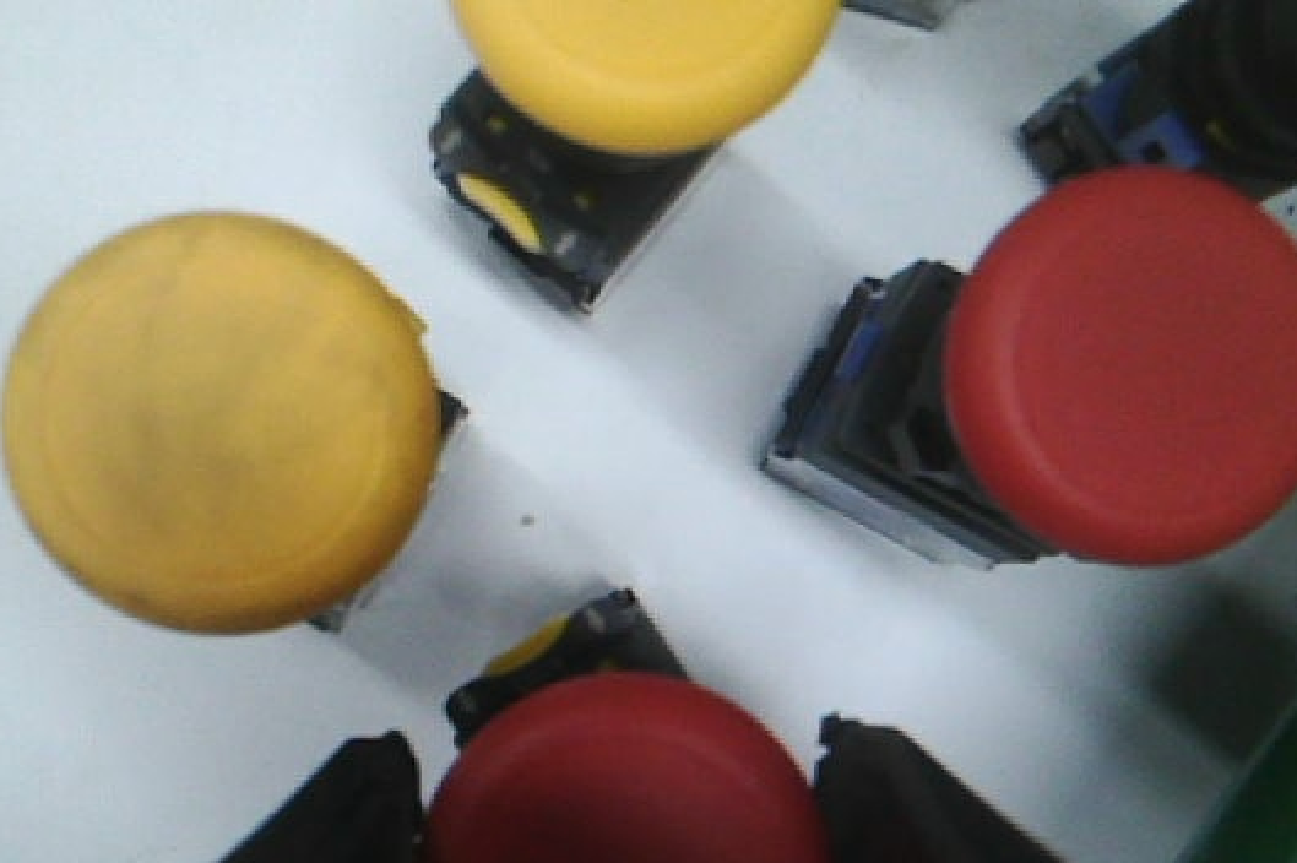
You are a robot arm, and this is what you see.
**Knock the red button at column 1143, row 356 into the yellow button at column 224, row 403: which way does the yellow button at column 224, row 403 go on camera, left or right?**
left

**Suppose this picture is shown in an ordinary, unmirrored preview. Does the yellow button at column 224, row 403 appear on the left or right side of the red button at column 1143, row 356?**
left

